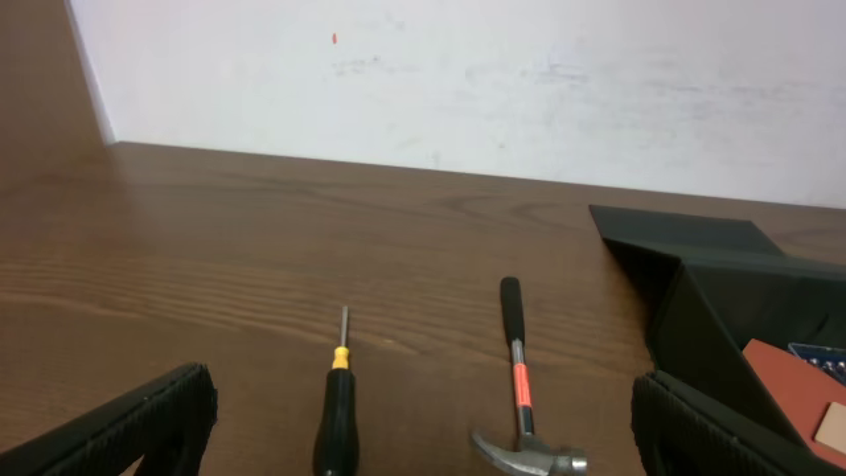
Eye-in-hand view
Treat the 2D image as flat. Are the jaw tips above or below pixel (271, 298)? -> below
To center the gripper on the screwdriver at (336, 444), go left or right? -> left
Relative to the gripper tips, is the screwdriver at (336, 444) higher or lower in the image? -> lower
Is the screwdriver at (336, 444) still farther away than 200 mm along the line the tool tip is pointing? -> no
